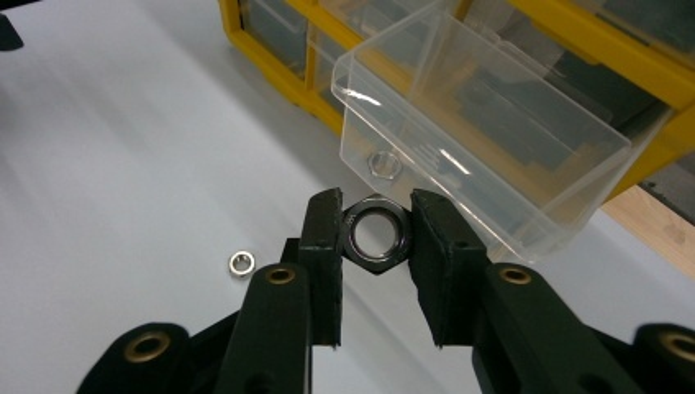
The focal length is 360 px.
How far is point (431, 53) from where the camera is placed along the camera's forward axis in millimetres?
205

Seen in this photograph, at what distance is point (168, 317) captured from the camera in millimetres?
272

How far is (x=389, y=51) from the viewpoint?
0.183m

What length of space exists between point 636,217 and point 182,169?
503 mm

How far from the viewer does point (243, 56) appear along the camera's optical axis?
0.424 meters

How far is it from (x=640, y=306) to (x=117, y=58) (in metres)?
0.595

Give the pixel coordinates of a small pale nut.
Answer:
(384, 164)

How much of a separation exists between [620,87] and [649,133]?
4.4 centimetres

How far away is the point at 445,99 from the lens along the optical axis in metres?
0.243

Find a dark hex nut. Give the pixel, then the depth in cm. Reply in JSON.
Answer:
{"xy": [376, 235], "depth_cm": 32.8}

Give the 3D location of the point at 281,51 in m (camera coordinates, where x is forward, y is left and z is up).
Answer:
(0.384, 0.071, 0.157)

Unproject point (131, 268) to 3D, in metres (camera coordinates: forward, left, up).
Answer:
(0.286, 0.174, -0.058)

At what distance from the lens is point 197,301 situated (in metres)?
0.281

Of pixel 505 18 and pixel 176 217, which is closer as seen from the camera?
pixel 505 18

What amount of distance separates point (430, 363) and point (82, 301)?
27.3 centimetres

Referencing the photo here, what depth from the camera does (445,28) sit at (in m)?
0.190

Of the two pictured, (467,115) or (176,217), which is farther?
(176,217)

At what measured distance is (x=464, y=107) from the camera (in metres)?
0.239

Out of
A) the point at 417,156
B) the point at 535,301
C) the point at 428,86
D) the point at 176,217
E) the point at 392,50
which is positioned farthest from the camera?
the point at 176,217

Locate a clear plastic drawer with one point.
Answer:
(482,138)
